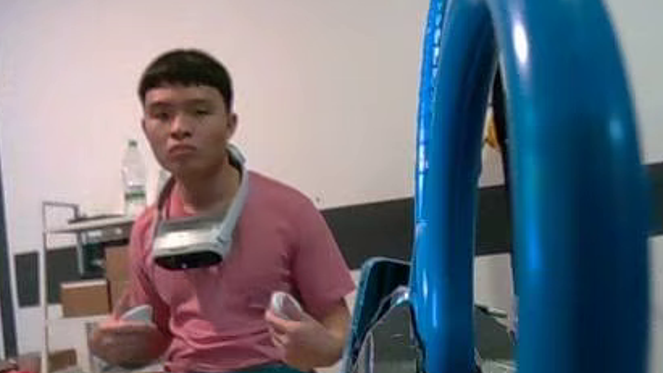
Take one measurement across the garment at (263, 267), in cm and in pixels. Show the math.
Actual span ≈ 38.2 cm
Opposite edges: (153, 306), (334, 243)
Apparent span = √((334 - 153)² + (306 - 243)²) = 192 px
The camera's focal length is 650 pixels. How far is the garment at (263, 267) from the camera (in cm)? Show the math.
Distance = focal length × actual span / apparent span = 650 × 38.2 / 192 = 129.3 cm
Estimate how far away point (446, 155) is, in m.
0.07
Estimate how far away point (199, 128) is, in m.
1.13
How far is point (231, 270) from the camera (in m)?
1.18
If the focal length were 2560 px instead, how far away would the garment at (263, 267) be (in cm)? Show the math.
Distance = focal length × actual span / apparent span = 2560 × 38.2 / 192 = 509.3 cm
